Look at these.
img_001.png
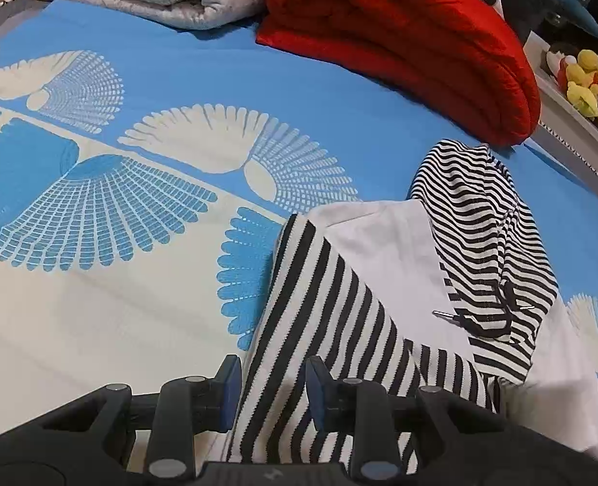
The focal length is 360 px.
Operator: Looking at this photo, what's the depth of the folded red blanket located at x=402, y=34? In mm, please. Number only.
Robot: 525
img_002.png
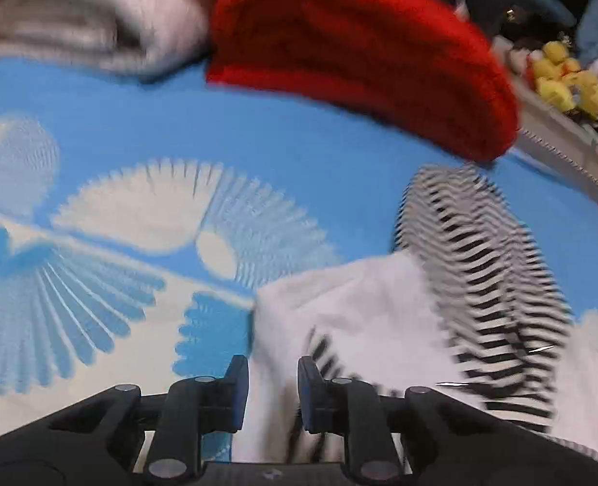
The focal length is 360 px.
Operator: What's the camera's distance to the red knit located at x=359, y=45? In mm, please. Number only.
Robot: 484
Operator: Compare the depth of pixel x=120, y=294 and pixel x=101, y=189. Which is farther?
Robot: pixel x=101, y=189
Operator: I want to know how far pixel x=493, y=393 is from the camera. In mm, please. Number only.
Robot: 252
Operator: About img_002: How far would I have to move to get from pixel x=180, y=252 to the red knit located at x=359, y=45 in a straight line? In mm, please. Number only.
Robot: 414
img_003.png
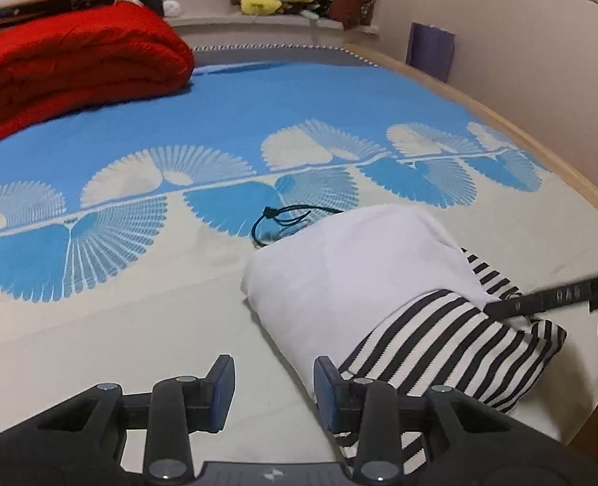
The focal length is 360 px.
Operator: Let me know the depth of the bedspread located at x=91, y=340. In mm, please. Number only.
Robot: 298
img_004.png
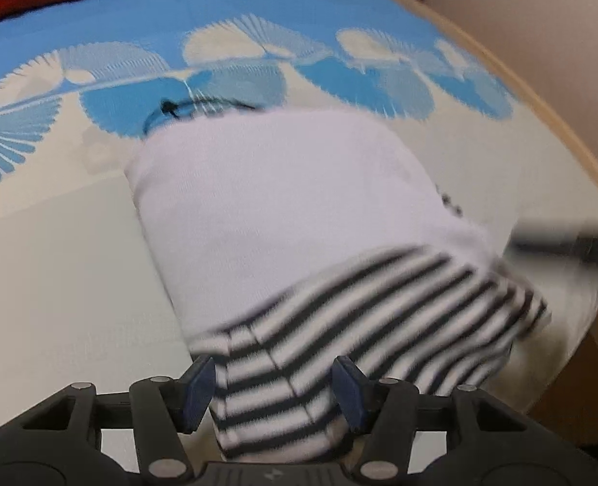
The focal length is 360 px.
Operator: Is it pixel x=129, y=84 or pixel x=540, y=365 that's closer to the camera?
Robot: pixel x=540, y=365
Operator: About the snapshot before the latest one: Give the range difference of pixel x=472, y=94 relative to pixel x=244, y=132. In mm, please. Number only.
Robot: 670
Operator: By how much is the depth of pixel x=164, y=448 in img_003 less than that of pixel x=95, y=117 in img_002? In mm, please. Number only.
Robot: 337
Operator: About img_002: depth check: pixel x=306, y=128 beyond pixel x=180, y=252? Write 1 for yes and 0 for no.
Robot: 1
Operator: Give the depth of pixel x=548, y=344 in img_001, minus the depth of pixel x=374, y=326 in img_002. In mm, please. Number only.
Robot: 86
